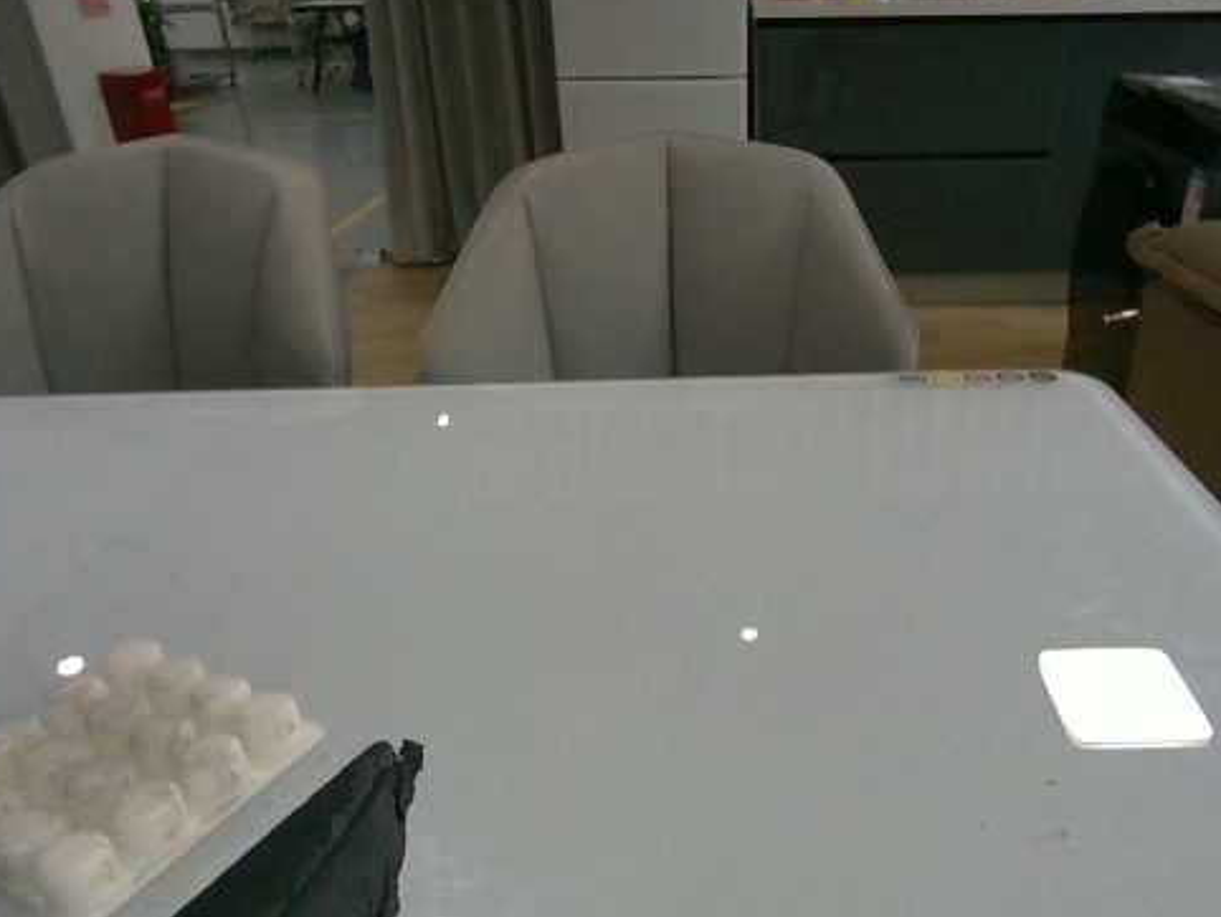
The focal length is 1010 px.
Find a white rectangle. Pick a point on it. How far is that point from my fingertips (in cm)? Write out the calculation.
Where the fingertips would meet: pixel (777, 750), depth: about 10.0 cm
White rectangle: pixel (1115, 695), depth: about 51.8 cm
Ahead = object depth - fingertip depth = 51.8 - 10.0 = 41.8 cm
Right of the fingertips: about 20.7 cm
Down from the fingertips: about 6.6 cm
Total distance = sqrt(ahead^2 + right^2 + down^2) = sqrt(41.8^2 + 20.7^2 + 6.6^2) = 47.1 cm
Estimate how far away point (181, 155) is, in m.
0.990
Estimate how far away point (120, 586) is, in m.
0.620
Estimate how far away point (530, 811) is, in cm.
45.0
